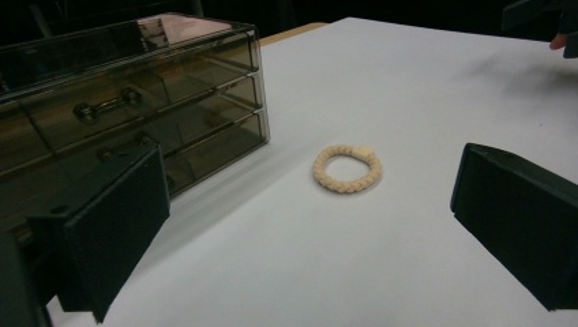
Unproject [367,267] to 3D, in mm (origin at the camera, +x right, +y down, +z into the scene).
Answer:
(46, 61, 172)

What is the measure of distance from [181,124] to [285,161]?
92 millimetres

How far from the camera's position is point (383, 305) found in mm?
154

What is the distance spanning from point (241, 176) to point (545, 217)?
20.5 cm

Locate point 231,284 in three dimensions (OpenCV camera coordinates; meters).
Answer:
(-0.033, 0.069, 0.168)

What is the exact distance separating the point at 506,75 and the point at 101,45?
18.19 inches

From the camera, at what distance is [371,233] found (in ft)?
0.63

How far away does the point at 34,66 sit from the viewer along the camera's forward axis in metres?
0.23

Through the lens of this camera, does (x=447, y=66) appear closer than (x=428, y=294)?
No

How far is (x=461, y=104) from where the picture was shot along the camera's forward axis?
0.33 metres

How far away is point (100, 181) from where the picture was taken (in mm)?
68

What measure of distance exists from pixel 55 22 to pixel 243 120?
148.9 cm

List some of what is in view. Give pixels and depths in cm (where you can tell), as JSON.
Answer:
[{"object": "drawer box", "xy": [128, 102], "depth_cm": 18.1}, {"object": "braided ring", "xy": [346, 168]}]

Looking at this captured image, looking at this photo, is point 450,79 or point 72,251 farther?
point 450,79

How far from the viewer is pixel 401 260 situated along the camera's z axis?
17.4cm

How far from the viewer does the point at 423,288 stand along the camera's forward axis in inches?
6.30

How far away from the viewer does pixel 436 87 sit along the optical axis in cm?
36.4

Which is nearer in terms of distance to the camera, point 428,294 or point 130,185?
point 130,185
